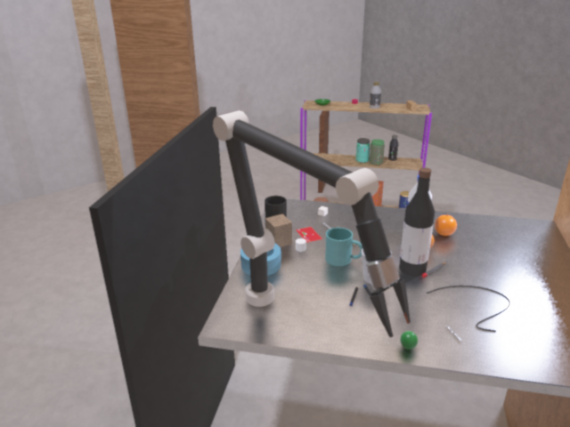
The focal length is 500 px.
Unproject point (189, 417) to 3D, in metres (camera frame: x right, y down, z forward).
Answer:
(-0.329, 0.703, 1.734)

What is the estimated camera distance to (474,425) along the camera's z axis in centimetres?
198.6

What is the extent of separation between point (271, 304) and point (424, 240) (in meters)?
0.44

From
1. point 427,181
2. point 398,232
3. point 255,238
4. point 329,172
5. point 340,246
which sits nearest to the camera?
point 329,172

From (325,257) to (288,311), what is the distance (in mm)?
259

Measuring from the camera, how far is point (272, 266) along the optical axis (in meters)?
1.39

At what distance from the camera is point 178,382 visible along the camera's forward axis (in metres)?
1.60

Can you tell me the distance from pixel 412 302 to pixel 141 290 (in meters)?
0.69

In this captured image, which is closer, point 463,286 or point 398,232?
point 463,286

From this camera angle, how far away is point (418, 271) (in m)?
1.38

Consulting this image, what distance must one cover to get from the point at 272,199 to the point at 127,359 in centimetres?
64.7

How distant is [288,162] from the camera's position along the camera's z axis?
1.04 m

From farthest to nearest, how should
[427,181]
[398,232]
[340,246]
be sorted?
1. [398,232]
2. [340,246]
3. [427,181]

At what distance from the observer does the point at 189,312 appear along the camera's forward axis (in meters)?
1.65

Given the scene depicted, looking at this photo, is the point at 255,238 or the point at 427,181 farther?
the point at 427,181

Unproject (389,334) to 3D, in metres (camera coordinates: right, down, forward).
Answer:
(0.191, 0.222, 0.923)

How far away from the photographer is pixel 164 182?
4.501ft

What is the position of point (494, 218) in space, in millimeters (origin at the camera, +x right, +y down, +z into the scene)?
(699, 16, 1681)

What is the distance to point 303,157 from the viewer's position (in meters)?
1.02

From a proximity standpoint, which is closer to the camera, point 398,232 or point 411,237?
point 411,237

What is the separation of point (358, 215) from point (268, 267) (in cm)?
48.8

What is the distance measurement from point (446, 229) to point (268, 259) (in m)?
0.57

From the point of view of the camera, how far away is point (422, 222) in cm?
131.1
